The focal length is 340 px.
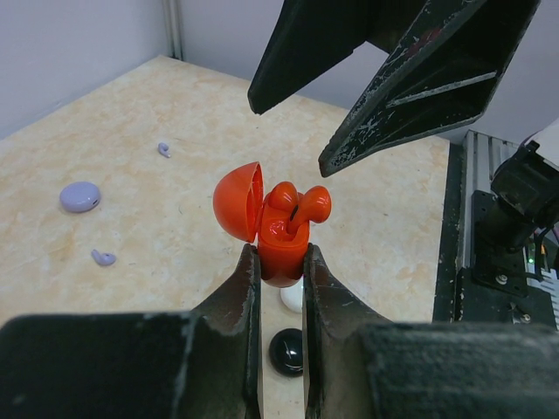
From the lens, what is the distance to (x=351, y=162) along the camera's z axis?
14.5cm

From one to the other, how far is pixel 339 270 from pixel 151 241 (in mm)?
247

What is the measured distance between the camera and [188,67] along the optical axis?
2.627 ft

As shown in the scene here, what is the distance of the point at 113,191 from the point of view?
498 millimetres

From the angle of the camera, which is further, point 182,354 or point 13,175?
point 13,175

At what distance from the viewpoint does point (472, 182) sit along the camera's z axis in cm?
60.6

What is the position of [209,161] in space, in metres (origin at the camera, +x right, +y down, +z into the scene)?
(-0.125, -0.082, 0.569)

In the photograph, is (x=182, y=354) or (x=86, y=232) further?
(x=86, y=232)

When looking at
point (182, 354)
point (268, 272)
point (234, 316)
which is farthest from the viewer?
point (268, 272)

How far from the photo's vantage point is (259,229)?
0.132m

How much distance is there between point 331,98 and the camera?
2.577 feet

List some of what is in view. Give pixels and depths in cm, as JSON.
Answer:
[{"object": "orange case", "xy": [278, 229], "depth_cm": 13.4}]

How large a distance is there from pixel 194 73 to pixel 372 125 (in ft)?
2.447

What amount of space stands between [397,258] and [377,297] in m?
0.074

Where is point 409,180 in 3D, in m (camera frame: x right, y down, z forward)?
(0.218, -0.052, 0.593)

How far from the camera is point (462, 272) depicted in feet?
1.511

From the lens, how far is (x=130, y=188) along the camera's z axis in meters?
0.506

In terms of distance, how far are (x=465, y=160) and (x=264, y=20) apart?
1.690 feet
